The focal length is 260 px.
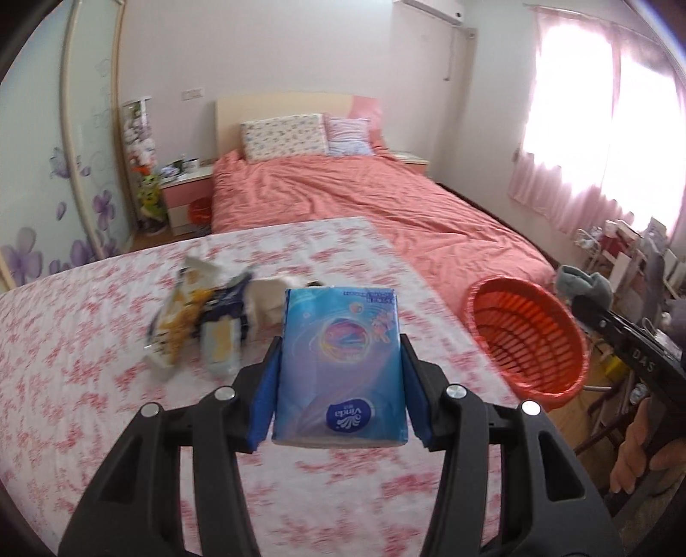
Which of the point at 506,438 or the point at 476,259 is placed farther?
the point at 476,259

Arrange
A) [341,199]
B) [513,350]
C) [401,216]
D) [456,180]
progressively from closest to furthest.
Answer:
[513,350] < [401,216] < [341,199] < [456,180]

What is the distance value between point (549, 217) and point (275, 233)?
2.446m

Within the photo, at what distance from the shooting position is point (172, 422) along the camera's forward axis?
62 millimetres

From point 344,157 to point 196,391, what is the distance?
6.596ft

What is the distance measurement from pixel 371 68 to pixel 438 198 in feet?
5.051

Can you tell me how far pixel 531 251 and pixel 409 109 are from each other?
2025 millimetres

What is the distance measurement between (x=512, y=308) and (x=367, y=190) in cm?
112.7

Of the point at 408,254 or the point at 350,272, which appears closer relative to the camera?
the point at 350,272

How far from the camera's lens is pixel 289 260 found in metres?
0.413

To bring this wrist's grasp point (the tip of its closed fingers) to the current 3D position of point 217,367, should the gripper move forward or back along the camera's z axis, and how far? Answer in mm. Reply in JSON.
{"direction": "forward", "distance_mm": 92}

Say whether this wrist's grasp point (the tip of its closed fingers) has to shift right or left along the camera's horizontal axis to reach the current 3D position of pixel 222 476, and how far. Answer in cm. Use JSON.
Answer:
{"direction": "left", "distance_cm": 2.7}

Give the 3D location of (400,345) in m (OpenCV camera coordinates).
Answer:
(0.024, 0.027, 0.105)

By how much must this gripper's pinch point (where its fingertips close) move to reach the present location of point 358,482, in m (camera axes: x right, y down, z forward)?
(0.015, 0.139, 0.047)

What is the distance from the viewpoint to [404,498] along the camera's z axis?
0.543 ft

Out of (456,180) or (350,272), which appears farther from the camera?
(456,180)

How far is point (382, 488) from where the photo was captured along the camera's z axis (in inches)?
6.82

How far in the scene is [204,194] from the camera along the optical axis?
1637 mm

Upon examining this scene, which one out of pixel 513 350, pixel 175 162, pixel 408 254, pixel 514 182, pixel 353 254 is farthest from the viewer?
pixel 514 182

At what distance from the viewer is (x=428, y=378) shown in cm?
8.3

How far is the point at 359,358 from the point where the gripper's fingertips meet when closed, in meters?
0.033

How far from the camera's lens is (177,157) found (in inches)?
65.76

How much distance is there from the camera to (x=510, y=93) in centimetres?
172.6

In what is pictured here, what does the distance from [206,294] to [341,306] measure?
21.3 cm

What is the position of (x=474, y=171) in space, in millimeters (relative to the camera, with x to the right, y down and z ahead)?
(1487, -1217, 2495)

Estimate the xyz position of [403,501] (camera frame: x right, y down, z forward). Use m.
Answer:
(0.054, 0.190, 0.163)

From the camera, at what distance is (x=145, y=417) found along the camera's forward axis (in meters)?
0.056
